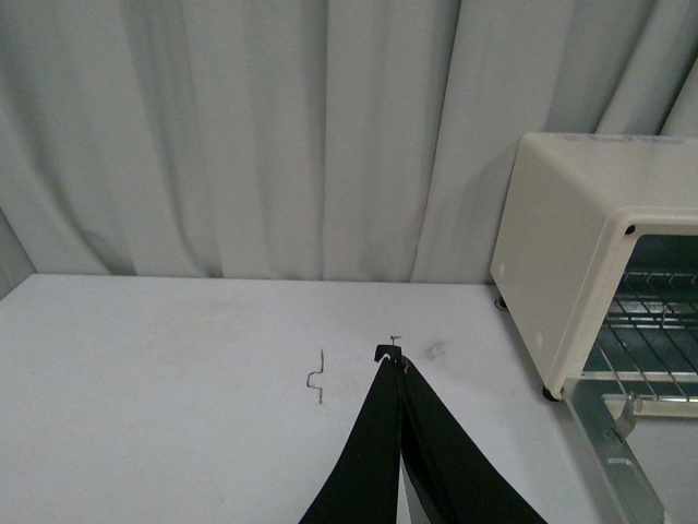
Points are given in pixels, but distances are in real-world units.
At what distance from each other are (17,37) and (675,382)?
0.671 meters

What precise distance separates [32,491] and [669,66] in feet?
2.185

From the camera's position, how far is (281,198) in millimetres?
494

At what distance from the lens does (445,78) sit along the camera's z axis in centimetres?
42.1

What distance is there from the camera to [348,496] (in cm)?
6.1

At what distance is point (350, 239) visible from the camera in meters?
0.525

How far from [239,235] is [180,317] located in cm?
11.8

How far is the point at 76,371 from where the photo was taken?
0.435 m

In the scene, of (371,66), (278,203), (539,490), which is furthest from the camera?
(278,203)

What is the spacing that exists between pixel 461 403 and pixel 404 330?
4.42 inches

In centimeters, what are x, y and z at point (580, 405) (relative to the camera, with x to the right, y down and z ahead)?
(18.5, 10.9, 34.4)

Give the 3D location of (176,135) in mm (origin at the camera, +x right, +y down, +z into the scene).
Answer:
(-183, -140, 459)

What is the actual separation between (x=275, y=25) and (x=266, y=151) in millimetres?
119

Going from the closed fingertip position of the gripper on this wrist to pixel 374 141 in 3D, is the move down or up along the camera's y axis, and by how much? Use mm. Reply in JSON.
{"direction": "up", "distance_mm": 153}

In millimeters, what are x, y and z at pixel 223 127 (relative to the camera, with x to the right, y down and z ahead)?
(-128, -144, 442)

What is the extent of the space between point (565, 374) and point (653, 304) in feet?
0.600

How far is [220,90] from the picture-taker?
0.421 metres

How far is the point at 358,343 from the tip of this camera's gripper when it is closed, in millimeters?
380

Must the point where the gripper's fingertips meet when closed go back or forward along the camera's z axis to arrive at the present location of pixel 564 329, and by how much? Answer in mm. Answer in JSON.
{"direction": "forward", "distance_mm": 245}

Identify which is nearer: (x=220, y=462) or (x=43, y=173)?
(x=220, y=462)

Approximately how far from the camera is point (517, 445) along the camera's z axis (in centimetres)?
36.8

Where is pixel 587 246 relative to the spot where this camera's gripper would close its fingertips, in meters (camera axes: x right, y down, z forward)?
(0.165, -0.038, 0.214)

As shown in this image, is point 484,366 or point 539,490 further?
point 484,366

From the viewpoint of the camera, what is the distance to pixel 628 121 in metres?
0.440

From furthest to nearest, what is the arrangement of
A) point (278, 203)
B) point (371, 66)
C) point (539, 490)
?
point (278, 203), point (371, 66), point (539, 490)

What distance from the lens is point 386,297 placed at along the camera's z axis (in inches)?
21.47
